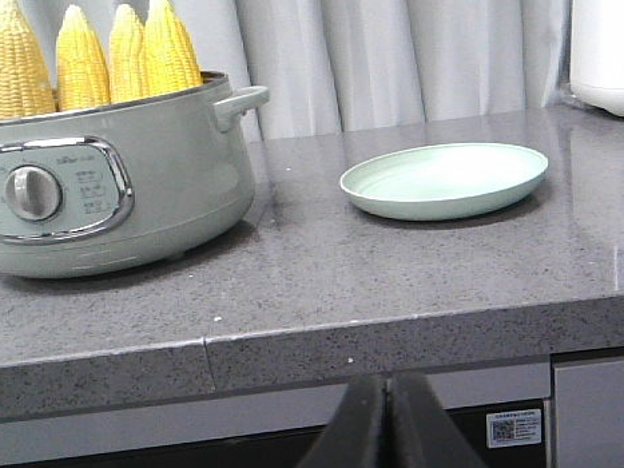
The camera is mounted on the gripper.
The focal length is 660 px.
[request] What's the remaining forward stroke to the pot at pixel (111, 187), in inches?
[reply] 14.9 in
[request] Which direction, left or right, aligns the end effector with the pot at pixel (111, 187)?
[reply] left
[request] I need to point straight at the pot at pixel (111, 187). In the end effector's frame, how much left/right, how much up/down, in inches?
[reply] 7.8 in left and 2.3 in down
